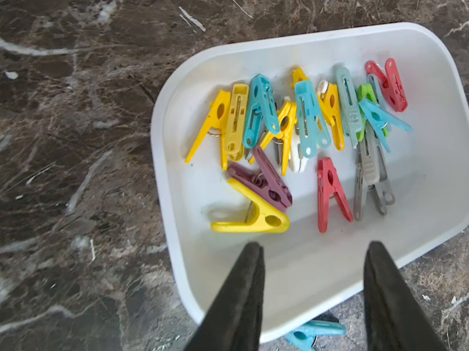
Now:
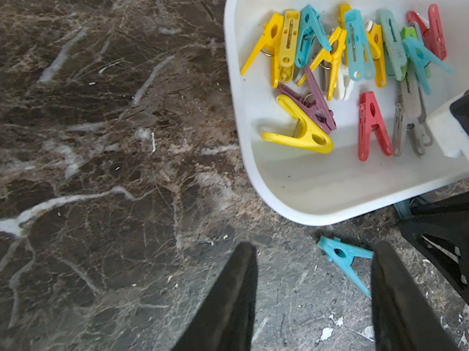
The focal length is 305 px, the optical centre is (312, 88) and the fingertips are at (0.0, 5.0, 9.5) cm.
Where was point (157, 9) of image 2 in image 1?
[90, 102]
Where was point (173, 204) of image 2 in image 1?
[118, 313]
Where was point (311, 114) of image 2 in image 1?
[264, 194]
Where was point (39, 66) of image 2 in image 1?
out of view
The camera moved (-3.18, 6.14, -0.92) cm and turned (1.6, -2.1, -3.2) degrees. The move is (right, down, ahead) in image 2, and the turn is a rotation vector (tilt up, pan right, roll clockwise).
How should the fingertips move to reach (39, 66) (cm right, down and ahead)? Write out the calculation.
Same point in image 1: out of view, so can't triangulate
Depth ≈ 19.2 cm
Right of the camera = (x - centre x) * depth / focal length = (39 - 312) * 19.2 / 305 = -17.2 cm
Down from the camera = (y - centre y) * depth / focal length = (66 - 88) * 19.2 / 305 = -1.4 cm
From the fingertips = (right, down, depth) - fingertips = (-17.2, -1.4, 19.2) - (0.0, 5.0, 9.5) = (-17.2, -6.4, 9.7) cm
Would the fingertips close on that exact spot? no
